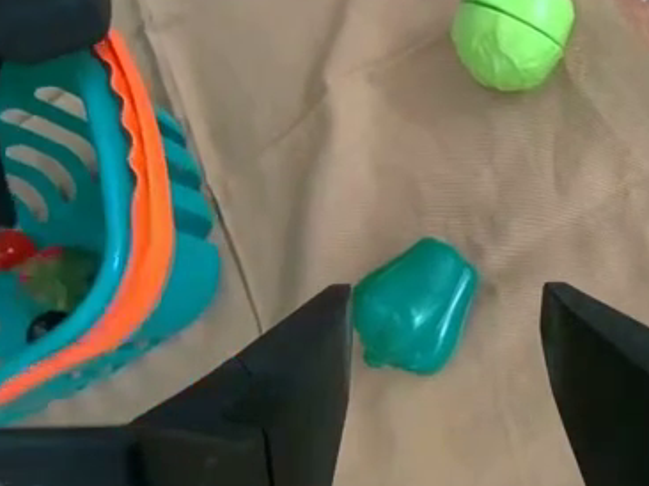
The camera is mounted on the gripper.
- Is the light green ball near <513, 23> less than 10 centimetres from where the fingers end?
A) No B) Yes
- A
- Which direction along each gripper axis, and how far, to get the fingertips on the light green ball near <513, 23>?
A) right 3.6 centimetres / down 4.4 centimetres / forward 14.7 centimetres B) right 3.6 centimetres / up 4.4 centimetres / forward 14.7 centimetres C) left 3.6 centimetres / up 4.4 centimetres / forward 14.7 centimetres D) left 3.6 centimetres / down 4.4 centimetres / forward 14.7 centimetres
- B
